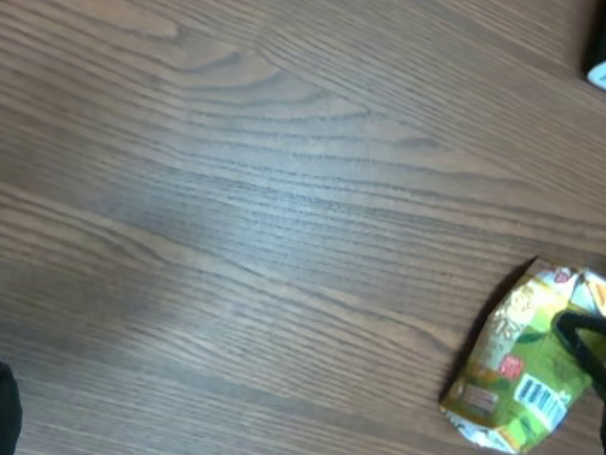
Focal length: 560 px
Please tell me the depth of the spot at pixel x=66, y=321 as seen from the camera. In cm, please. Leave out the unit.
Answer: 32.0
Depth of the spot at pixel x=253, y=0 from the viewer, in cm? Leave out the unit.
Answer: 34.4
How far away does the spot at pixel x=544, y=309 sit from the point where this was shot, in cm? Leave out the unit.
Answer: 37.8
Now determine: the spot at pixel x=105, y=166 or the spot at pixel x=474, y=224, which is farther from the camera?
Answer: spot at pixel x=474, y=224
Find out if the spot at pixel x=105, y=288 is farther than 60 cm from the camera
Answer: no
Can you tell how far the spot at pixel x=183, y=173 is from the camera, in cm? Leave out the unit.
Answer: 33.6
